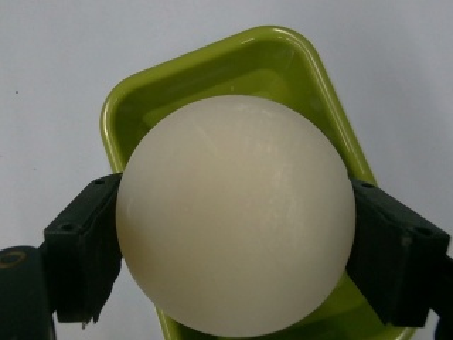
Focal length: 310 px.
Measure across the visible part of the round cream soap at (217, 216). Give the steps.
True size ≈ 5.8 cm
Edges: (116, 216), (354, 216)
Size in pixels = 354 − 116 = 238 px
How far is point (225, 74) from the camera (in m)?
0.133
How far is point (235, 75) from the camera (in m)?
0.136
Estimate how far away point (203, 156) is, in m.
0.069
